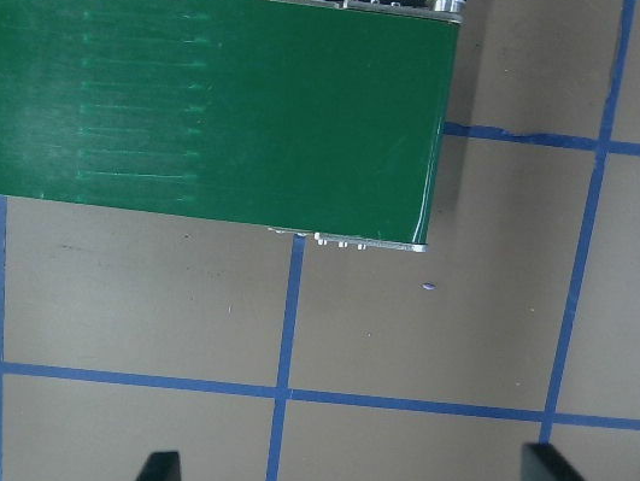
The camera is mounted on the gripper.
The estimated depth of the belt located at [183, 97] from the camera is 37 centimeters.
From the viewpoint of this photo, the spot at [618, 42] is 45 centimeters away.
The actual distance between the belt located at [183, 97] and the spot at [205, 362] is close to 23 centimeters.
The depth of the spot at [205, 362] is 48 centimeters.
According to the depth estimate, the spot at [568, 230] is 47 centimeters from the camera.
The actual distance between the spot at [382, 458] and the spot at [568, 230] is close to 26 centimeters.
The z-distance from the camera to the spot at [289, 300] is 47 centimeters.
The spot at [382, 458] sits 50 centimeters from the camera.
